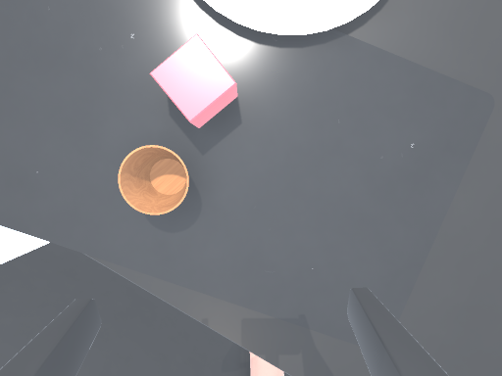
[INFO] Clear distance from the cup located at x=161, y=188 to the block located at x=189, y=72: 0.030 meters
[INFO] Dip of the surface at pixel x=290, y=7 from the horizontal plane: 7 degrees
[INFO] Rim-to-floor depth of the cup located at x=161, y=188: 0.050 meters
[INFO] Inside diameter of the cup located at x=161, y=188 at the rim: 0.061 meters
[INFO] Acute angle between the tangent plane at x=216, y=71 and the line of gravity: 90 degrees
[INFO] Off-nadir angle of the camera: 6 degrees
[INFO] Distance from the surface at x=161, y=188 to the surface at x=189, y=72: 0.127 meters
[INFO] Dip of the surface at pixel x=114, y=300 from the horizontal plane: 90 degrees
